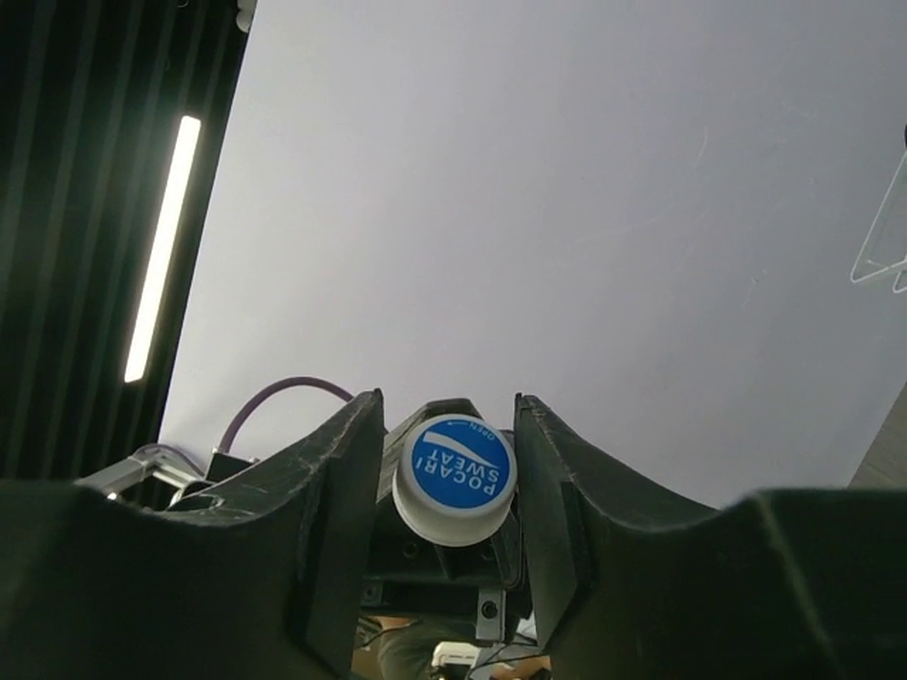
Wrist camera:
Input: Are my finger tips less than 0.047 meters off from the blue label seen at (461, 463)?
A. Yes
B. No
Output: A. Yes
